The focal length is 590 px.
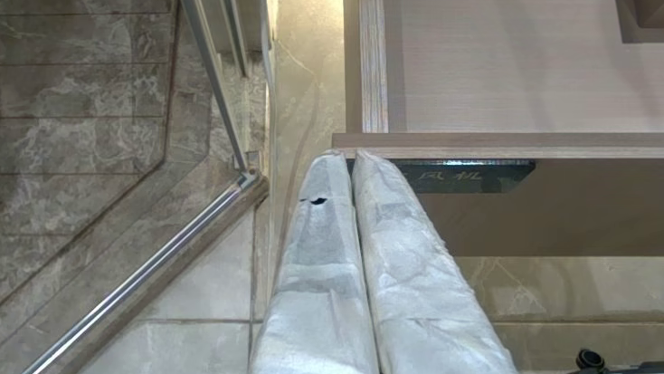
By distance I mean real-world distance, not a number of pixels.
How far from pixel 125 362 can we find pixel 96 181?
21.6 cm

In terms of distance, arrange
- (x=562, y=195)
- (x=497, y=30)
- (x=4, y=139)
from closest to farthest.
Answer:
(x=562, y=195) → (x=497, y=30) → (x=4, y=139)

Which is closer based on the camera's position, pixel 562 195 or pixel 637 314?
pixel 562 195

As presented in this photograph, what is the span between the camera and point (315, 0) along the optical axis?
31.41 inches

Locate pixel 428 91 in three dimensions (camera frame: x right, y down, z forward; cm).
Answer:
(8.2, -8.3, 51.6)

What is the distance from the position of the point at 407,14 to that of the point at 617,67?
190 millimetres

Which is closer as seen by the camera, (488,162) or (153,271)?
(488,162)

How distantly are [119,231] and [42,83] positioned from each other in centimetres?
22.5

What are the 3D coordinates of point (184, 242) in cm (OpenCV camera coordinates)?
(-16.8, 6.2, 65.5)

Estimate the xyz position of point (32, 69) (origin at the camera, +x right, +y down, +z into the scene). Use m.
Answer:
(-0.386, -0.151, 0.734)

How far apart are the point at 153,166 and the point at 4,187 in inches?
6.99

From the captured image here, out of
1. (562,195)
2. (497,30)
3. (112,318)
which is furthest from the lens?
(112,318)

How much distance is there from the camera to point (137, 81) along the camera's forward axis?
0.743 metres

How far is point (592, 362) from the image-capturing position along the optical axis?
1.740 ft

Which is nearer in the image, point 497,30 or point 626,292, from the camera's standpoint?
point 497,30

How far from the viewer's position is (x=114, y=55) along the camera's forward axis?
751mm

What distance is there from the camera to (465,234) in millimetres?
406

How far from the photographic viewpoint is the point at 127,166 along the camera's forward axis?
27.68 inches

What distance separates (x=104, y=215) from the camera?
2.229ft

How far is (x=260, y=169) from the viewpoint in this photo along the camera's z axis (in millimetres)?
695

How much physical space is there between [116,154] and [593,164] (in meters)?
0.565

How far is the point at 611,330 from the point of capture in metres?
0.699

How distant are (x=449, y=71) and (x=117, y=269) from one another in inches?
16.48
